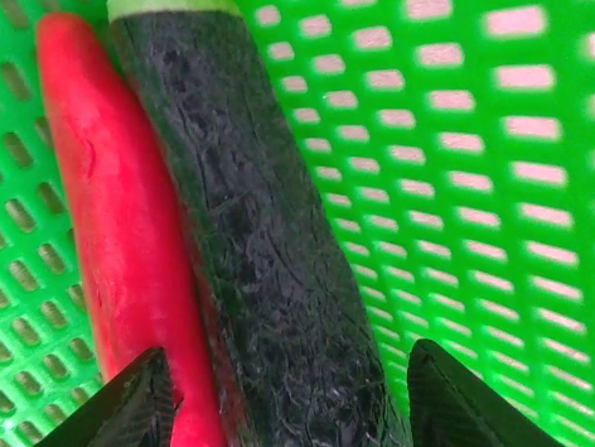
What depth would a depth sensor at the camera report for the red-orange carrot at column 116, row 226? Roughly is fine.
approx. 10 centimetres
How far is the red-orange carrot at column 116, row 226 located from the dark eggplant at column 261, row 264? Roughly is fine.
approx. 3 centimetres
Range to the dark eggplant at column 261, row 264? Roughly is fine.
approx. 9 centimetres
